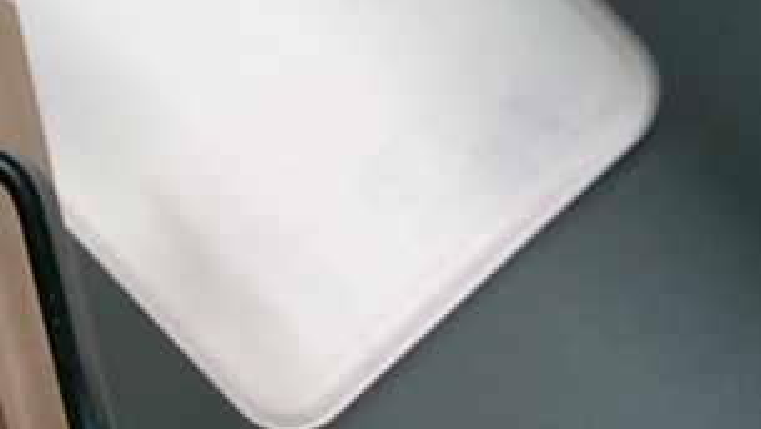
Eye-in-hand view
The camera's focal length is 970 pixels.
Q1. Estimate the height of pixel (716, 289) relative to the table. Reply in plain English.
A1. Relative to the table, the height of pixel (716, 289) is 0.0 cm.

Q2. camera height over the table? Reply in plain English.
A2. The lens's height over the table is 49.4 cm.

